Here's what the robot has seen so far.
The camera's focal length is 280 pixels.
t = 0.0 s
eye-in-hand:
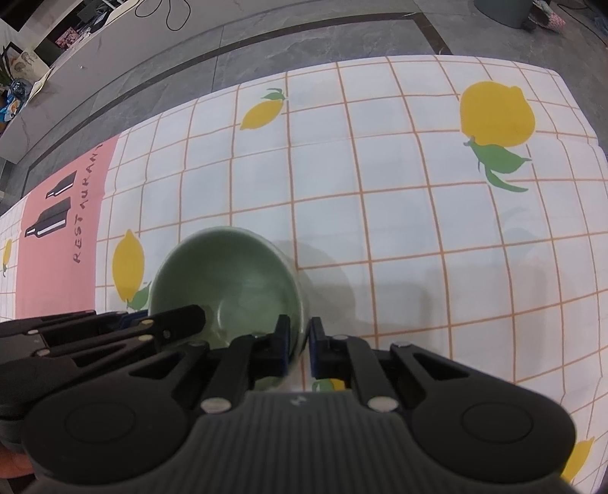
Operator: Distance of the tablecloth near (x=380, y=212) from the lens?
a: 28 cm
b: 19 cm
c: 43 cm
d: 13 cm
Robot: b
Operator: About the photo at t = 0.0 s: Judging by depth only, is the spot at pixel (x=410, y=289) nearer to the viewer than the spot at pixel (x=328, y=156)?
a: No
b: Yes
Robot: b
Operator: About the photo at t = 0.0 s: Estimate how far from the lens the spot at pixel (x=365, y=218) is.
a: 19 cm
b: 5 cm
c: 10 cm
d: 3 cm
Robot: a
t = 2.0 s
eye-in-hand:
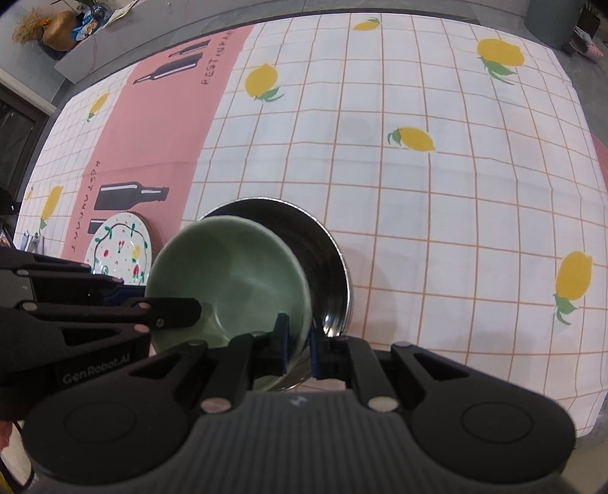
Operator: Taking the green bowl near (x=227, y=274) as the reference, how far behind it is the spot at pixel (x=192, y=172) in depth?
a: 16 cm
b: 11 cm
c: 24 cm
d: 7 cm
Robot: a
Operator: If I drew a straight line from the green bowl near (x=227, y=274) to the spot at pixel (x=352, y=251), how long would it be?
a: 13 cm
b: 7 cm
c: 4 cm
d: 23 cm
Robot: a
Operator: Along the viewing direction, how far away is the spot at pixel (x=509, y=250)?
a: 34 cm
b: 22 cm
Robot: b
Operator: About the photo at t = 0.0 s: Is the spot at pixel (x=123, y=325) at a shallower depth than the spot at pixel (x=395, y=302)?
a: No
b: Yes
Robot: b
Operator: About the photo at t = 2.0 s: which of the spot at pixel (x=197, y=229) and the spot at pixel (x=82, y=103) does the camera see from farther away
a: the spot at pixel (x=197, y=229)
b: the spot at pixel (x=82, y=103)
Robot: b
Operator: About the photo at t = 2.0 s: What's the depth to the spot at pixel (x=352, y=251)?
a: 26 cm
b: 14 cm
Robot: a
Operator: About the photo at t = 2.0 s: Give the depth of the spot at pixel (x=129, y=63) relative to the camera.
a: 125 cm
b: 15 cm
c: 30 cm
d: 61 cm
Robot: a
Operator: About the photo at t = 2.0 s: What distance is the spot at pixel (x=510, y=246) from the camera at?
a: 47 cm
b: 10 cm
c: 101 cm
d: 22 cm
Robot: d
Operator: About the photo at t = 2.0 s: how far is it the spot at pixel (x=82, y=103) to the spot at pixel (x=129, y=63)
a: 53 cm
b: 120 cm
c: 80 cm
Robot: b
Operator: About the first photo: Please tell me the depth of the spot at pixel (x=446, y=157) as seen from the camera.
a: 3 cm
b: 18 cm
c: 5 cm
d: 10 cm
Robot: b
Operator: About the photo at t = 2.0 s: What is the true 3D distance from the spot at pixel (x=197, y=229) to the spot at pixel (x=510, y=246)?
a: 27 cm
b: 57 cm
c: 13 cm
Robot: a
